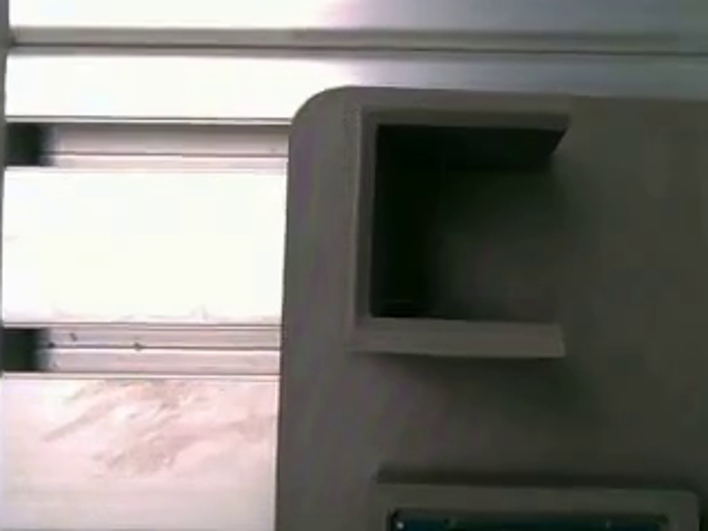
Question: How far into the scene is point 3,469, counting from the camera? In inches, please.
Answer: The camera is 7.0 inches from point 3,469.

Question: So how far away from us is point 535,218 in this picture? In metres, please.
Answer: Close to 0.163 metres.

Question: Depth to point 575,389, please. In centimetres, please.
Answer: It's 16.0 centimetres away.

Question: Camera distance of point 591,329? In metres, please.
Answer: 0.161 metres, roughly.

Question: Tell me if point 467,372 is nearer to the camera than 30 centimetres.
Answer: Yep

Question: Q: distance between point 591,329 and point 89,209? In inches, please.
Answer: Estimated: 3.9 inches.

